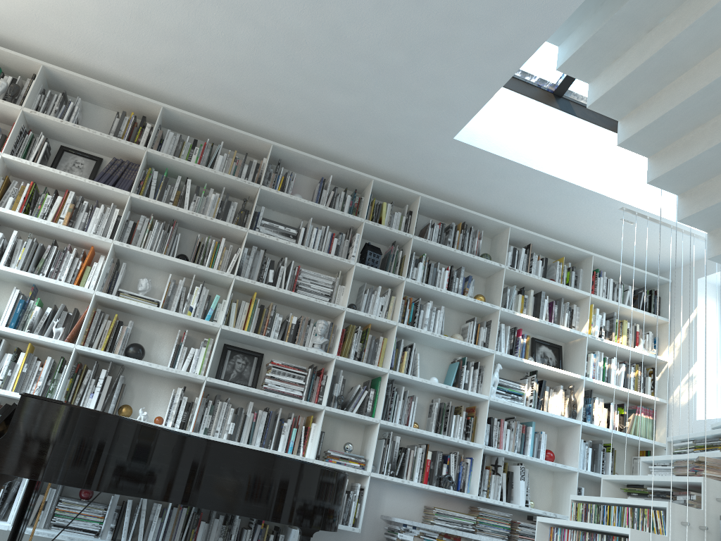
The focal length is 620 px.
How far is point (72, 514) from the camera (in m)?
3.90
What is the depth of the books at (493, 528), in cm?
472.5
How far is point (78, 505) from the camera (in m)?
3.91
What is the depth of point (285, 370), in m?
4.54
